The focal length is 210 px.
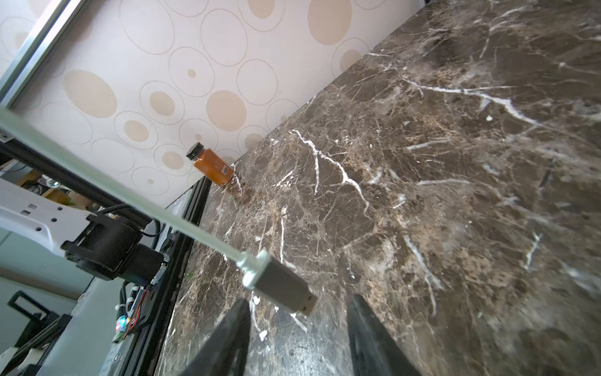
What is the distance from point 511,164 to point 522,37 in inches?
7.11

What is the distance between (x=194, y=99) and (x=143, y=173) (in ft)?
0.93

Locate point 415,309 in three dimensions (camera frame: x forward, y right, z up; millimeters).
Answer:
(157, 84, -83)

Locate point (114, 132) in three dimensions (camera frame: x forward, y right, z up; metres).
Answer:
(0.568, -0.501, 0.141)

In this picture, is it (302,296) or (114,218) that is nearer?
(302,296)

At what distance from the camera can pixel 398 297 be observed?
0.550 feet

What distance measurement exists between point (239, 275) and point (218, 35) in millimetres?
490

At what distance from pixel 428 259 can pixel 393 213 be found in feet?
0.17

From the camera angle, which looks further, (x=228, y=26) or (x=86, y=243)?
(x=228, y=26)

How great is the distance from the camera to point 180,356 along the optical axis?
272mm

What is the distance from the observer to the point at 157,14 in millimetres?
447

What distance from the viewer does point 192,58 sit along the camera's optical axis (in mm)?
500

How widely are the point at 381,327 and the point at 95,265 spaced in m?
0.45

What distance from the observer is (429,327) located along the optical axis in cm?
14.7

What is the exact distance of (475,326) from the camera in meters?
0.13

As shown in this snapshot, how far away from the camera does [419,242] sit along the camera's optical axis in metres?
0.18

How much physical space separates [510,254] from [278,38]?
1.813 ft

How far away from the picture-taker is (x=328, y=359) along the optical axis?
0.564ft

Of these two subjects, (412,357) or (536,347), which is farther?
(412,357)

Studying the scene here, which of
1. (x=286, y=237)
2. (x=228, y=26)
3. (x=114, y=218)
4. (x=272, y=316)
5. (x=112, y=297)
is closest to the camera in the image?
(x=272, y=316)

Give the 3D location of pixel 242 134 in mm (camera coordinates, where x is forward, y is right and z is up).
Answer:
(621, -172, 146)

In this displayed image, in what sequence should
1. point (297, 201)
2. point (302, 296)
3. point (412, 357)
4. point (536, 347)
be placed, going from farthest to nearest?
point (297, 201) > point (412, 357) > point (536, 347) > point (302, 296)

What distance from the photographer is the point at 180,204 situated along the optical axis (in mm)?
626
